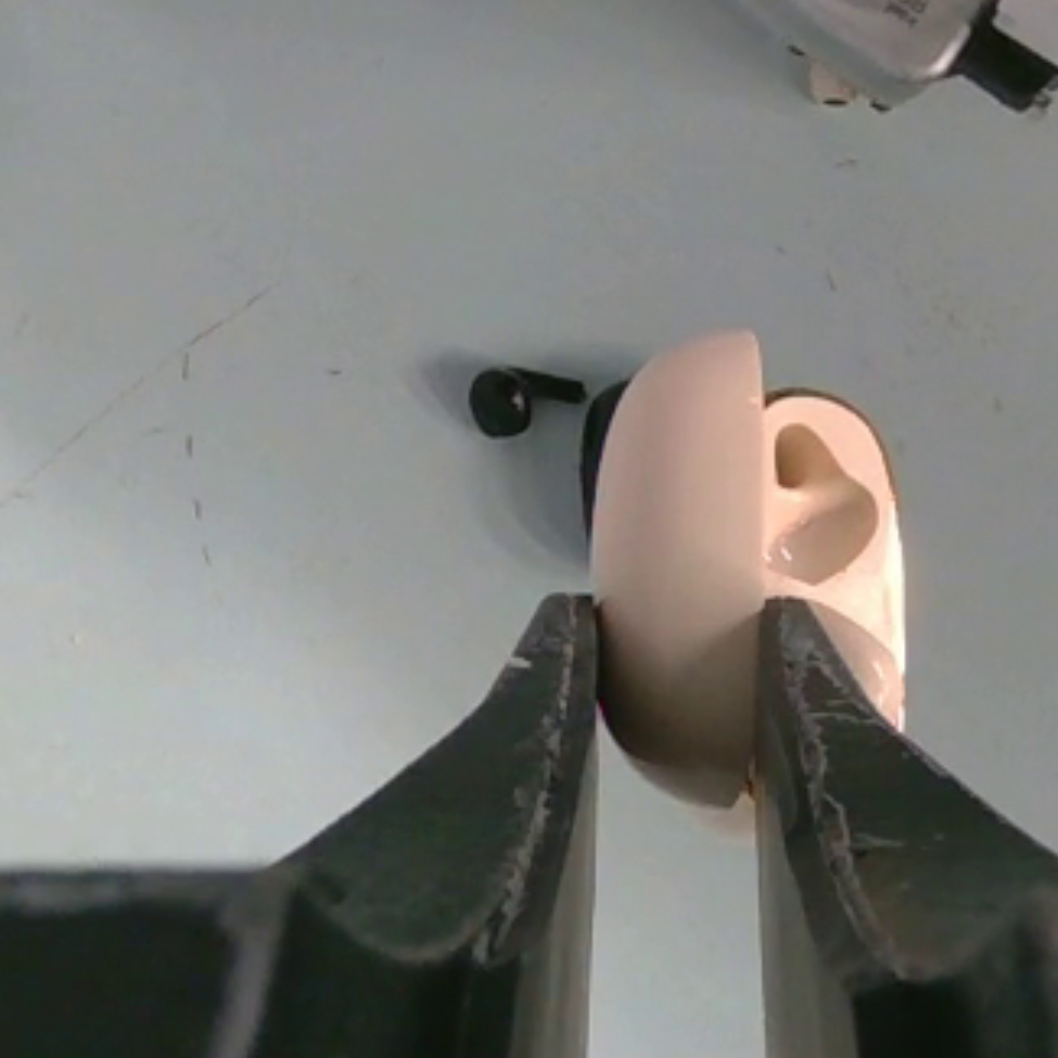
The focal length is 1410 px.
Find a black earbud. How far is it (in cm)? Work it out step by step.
Position in the image: (499, 395)
Edge pixels: (470, 403), (584, 403)
Span in the image = 584 - 470 = 114 px
Actual span ~ 3.1 cm
Distance from the camera = focal length * actual span / span in the image = 1410 * 3.1 / 114 = 38.3 cm
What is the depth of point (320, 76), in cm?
36.4
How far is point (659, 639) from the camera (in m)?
0.135
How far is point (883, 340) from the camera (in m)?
0.408
